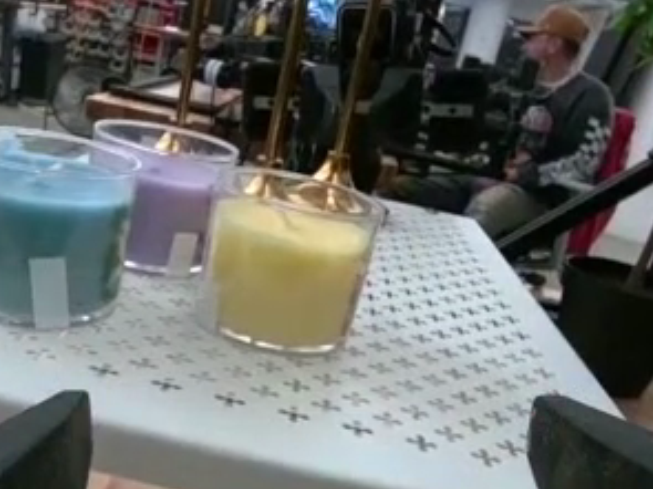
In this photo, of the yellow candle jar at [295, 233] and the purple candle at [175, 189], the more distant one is the purple candle.
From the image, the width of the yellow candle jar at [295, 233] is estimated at 4.6 cm.
